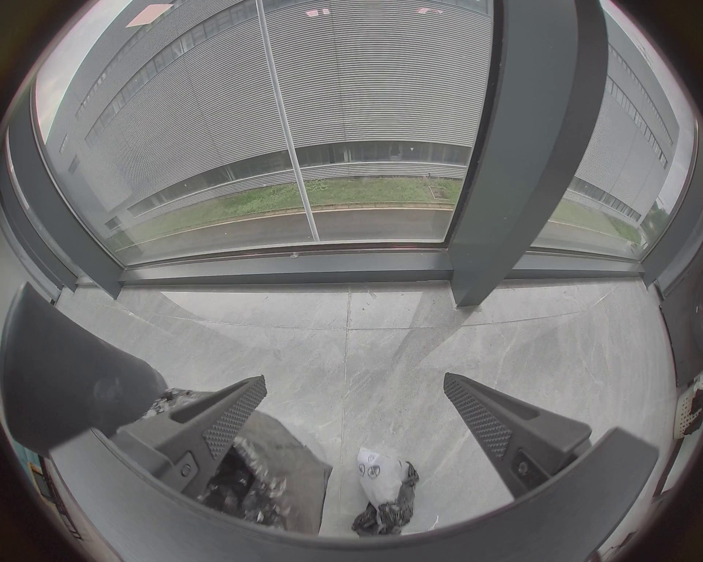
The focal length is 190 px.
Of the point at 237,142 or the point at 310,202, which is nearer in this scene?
the point at 237,142

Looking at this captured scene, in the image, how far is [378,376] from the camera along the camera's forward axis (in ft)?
1.156

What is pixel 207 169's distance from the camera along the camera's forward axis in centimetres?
30.6

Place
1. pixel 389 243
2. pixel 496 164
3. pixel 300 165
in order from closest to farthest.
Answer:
pixel 496 164 → pixel 300 165 → pixel 389 243

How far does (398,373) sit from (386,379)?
1.02 inches

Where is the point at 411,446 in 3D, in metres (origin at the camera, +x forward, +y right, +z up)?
(0.273, 0.112, -0.302)

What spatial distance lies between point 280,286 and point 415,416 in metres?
0.433

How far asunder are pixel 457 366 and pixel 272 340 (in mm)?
409

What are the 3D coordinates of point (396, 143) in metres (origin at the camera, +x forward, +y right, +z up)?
(0.281, 0.080, 0.241)

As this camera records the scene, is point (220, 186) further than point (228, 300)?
No

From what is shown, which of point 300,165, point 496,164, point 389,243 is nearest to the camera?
point 496,164

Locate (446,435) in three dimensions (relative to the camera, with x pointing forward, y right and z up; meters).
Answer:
(0.274, 0.182, -0.291)

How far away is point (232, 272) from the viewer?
1.562ft

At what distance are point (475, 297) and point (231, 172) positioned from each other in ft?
1.934

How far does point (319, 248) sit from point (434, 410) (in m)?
0.451

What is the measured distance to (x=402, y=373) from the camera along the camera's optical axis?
352 mm

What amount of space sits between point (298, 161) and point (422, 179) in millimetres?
242

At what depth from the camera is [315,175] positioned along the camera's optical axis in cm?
33.6

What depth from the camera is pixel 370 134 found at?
0.883 feet

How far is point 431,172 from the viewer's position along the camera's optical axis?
31.7 cm

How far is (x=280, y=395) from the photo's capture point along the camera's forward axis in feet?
1.121

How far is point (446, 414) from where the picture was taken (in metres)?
0.297
